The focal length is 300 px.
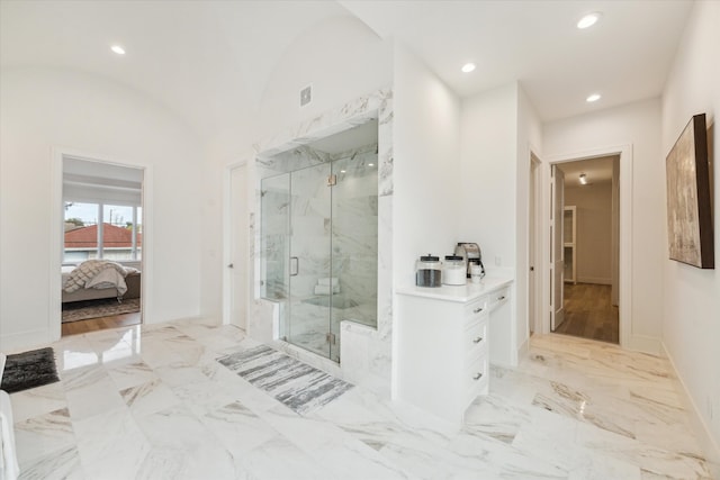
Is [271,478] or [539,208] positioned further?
[539,208]

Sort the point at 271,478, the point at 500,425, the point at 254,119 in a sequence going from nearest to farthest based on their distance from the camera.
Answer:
the point at 271,478, the point at 500,425, the point at 254,119

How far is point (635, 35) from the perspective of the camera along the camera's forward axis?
230cm

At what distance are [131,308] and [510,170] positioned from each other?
6.34 m

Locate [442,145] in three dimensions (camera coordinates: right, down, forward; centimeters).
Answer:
(82, -94, 299)

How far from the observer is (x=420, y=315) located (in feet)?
7.30

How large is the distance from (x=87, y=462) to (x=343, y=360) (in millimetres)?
1716

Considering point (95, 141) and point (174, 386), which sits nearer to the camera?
point (174, 386)

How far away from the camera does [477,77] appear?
9.55 ft

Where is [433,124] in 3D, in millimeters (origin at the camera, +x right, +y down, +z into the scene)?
(693, -1089, 2834)

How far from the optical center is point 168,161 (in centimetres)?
463

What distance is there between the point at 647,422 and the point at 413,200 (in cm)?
224

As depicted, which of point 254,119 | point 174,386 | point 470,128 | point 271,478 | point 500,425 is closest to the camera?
point 271,478

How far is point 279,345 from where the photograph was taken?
11.1ft

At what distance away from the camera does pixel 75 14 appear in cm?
299

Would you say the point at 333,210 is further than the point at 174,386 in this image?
Yes

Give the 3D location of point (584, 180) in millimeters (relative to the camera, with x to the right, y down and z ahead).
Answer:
(5152, -1369, 6922)

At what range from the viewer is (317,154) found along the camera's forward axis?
3.59m

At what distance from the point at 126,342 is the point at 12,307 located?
128 cm

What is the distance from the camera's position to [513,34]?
2.32 m

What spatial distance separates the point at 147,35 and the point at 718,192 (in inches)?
195

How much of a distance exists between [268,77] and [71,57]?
2.36 meters

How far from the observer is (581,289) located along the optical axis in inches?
283
